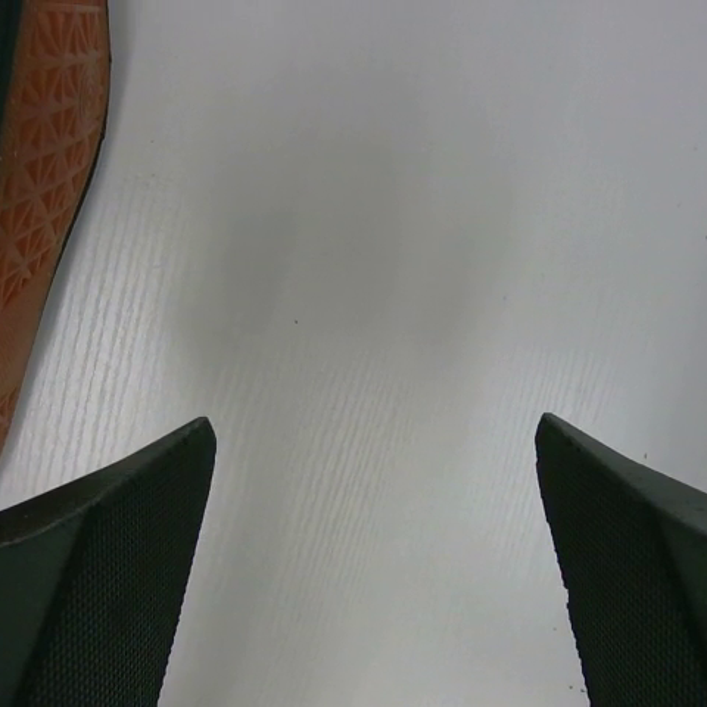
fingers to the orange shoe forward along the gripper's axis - 7.9 cm.
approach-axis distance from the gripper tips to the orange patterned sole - 10.4 cm.
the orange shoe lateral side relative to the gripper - Left.
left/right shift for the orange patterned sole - Left by 10.1 cm.
